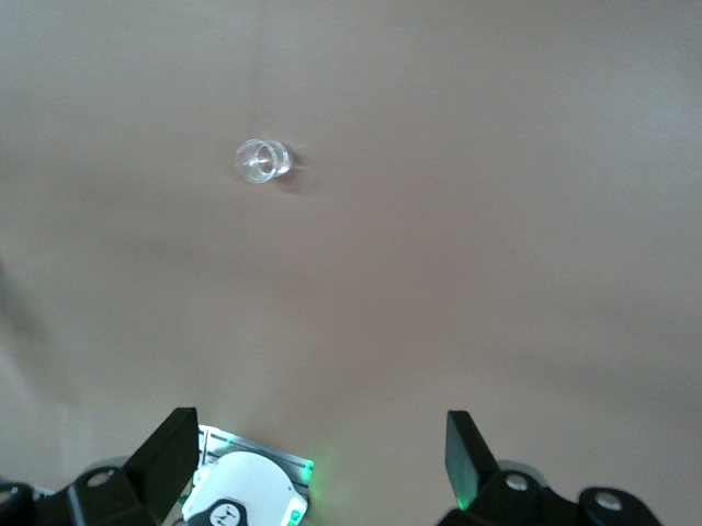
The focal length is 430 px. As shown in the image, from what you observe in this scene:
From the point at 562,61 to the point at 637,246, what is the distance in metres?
0.226

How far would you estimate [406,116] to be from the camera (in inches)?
19.47

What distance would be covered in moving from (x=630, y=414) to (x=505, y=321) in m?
0.206

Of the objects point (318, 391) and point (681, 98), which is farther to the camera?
point (318, 391)

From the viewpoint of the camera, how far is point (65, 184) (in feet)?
1.994

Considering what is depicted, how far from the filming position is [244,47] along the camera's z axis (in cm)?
50.7

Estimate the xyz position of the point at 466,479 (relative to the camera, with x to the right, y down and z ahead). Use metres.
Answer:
(0.033, 0.062, 0.122)

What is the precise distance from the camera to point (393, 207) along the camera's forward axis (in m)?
0.528

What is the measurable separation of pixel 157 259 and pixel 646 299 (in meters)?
0.646

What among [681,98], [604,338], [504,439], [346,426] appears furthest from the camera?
[346,426]

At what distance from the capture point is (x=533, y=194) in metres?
0.493

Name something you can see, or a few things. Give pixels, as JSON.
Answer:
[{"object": "glass", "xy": [262, 160]}]

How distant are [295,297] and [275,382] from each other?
0.145m

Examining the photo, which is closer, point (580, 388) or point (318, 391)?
point (580, 388)

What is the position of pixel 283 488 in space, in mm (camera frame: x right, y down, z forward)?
(-110, 348, 657)

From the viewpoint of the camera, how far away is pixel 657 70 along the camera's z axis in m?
0.436

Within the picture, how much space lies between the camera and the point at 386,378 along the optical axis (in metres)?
0.599

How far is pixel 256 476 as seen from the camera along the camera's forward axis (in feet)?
2.100
